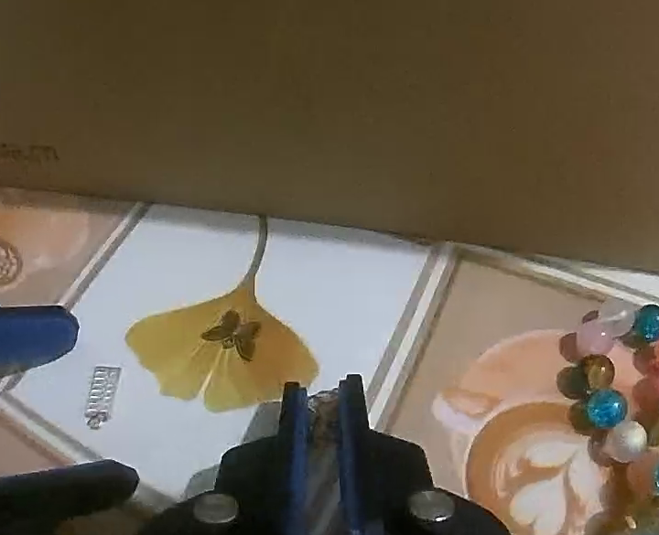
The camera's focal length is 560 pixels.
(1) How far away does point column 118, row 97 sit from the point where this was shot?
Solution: ~13.6 centimeters.
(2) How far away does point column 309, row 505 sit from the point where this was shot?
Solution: ~11.5 centimeters.
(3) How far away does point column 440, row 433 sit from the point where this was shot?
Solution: ~12.3 centimeters.
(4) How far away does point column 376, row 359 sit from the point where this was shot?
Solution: ~13.6 centimeters.
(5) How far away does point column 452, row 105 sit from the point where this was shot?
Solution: ~11.6 centimeters.
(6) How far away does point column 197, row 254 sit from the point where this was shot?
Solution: ~16.1 centimeters.
